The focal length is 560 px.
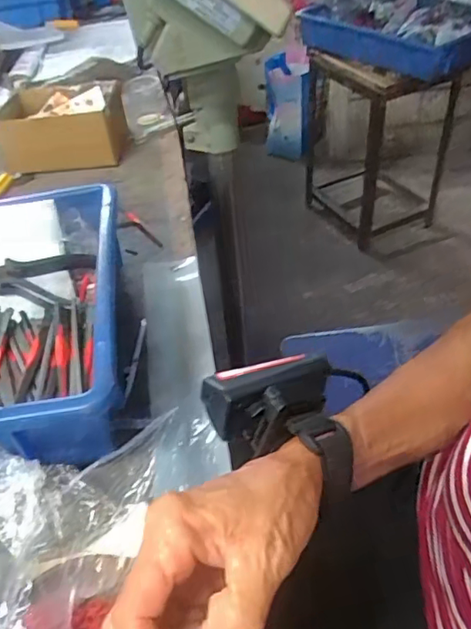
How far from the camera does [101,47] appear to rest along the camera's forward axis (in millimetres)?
1111

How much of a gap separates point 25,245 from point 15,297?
0.065 metres

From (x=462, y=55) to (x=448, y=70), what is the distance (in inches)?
1.52

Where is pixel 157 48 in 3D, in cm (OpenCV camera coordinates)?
(-7.4, -24.7, 53.2)

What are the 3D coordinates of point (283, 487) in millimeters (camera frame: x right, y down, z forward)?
(21, 78, 247)

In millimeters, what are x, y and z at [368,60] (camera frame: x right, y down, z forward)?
(300, -576, 1329)

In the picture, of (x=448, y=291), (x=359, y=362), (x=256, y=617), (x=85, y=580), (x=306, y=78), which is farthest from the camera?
(x=306, y=78)

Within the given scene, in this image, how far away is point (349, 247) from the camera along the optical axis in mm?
1549

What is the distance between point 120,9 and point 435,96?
976mm

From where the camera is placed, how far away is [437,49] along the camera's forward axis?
1.237 meters

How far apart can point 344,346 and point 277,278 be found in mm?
385

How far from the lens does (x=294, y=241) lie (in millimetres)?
1550

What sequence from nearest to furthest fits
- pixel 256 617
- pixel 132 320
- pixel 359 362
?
1. pixel 256 617
2. pixel 132 320
3. pixel 359 362

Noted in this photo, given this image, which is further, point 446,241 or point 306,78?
point 306,78

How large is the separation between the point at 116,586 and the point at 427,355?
236mm

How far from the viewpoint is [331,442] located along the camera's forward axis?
11.02 inches

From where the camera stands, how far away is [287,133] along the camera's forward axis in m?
1.917

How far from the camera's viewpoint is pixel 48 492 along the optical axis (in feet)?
1.102

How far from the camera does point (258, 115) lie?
2202mm

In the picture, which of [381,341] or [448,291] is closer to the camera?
[381,341]

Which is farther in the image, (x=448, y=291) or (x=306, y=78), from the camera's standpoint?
(x=306, y=78)

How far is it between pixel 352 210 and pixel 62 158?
121.6 centimetres

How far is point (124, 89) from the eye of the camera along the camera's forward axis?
0.787 meters
